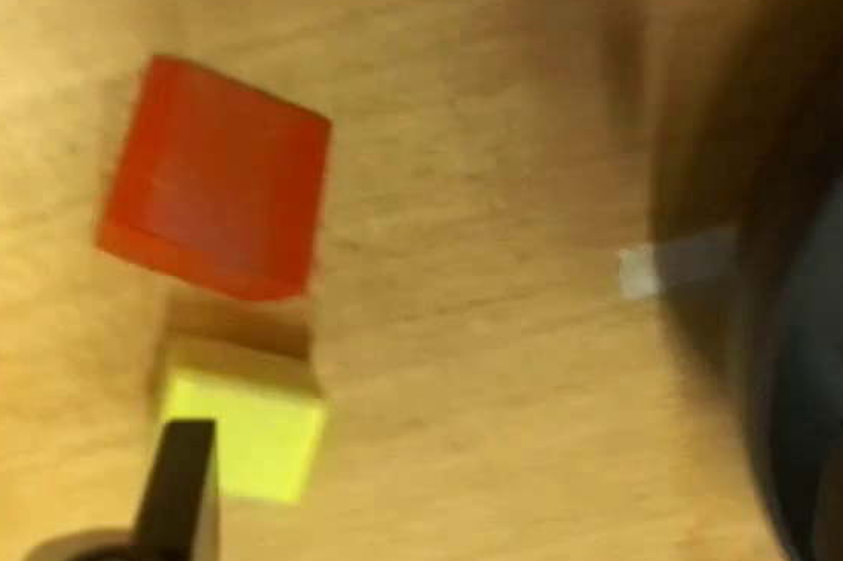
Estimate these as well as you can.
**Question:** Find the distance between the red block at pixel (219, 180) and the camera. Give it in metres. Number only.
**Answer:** 0.219

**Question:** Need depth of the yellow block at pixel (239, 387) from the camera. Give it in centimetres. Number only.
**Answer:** 24.1

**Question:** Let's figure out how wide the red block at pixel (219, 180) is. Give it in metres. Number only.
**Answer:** 0.040

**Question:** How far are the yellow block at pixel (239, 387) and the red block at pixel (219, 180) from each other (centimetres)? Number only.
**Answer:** 4.6

